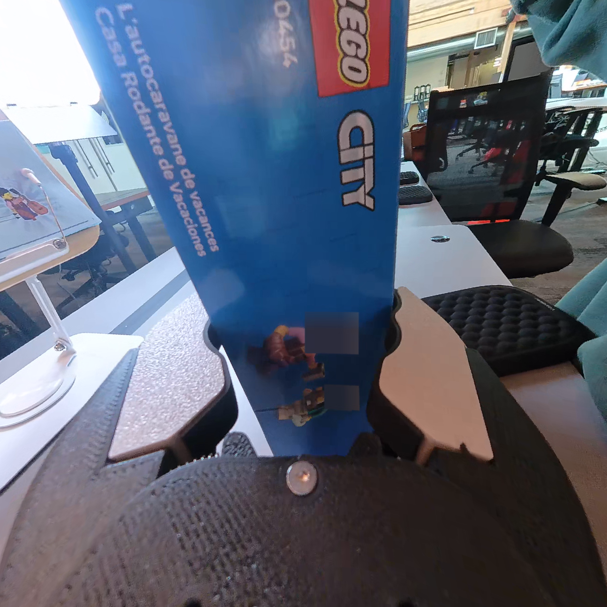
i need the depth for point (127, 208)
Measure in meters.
1.816 m.
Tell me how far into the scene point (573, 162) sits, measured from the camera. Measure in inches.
101.8 in.
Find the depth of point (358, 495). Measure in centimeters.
4.7 cm.
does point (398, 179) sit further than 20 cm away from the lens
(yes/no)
No.
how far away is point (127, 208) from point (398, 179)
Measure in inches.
88.8 in.
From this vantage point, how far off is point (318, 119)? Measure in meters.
0.065 m.
